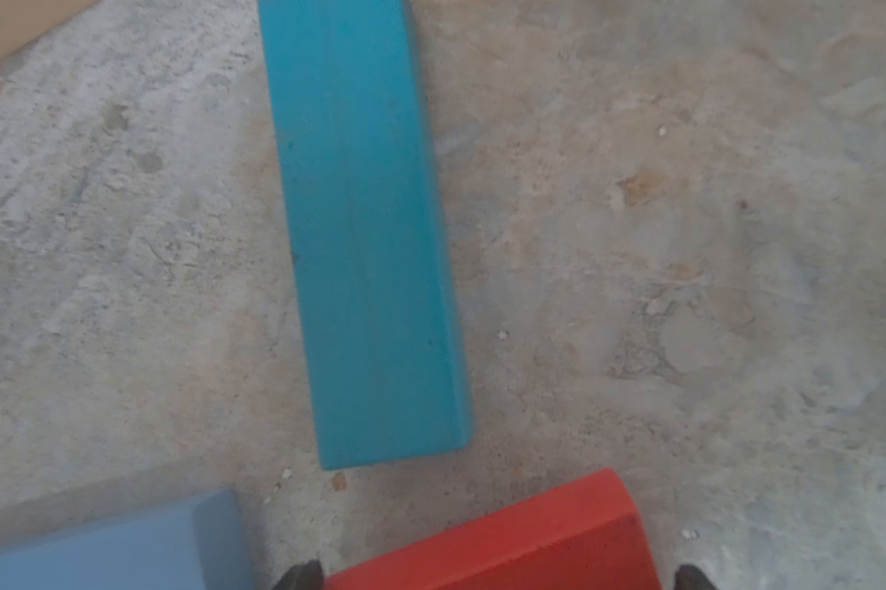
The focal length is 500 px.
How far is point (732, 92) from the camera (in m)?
0.106
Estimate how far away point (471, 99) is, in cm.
11.1
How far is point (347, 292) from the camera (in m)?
0.097
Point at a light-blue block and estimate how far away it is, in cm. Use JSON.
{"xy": [340, 40], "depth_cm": 9.9}
